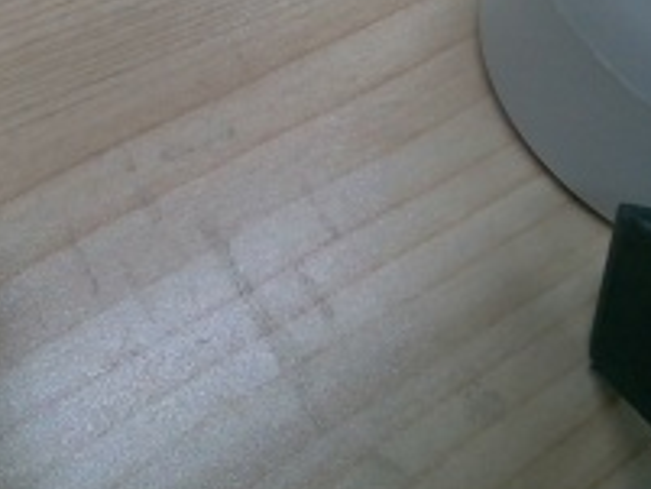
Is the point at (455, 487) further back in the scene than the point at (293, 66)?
No

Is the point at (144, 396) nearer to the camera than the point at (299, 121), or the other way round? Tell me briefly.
The point at (144, 396), by the look of it.

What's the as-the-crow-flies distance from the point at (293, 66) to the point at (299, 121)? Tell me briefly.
Close to 11 millimetres.

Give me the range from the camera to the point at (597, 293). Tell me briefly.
112 millimetres or so.

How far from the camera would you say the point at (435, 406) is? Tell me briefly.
Maybe 101 millimetres.

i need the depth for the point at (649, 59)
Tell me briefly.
Close to 95 millimetres.

